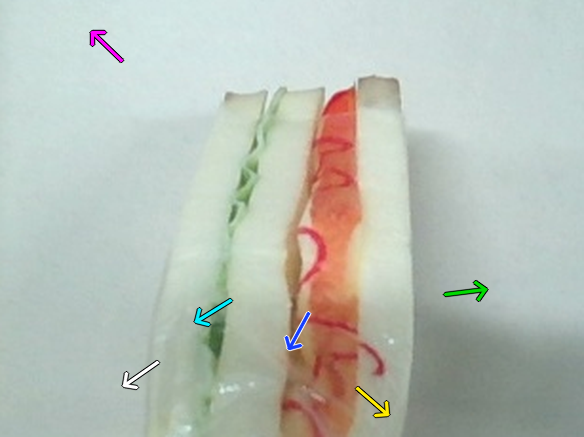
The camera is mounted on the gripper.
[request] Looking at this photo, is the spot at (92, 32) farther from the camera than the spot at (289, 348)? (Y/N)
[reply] Y
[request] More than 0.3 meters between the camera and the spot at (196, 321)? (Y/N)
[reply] N
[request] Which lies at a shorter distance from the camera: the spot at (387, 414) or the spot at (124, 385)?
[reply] The spot at (387, 414)
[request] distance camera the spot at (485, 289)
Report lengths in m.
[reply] 0.237 meters
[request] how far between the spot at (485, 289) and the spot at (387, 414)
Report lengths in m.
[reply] 0.107 meters
